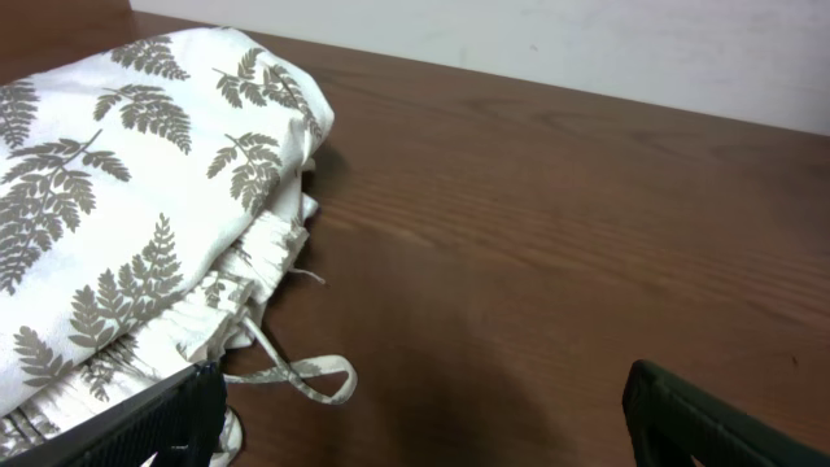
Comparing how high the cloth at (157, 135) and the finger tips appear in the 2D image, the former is higher.
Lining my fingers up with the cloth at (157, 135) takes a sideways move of 15.1 cm to the left.
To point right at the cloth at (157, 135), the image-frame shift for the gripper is up.
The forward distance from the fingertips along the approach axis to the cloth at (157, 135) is 17.1 cm.
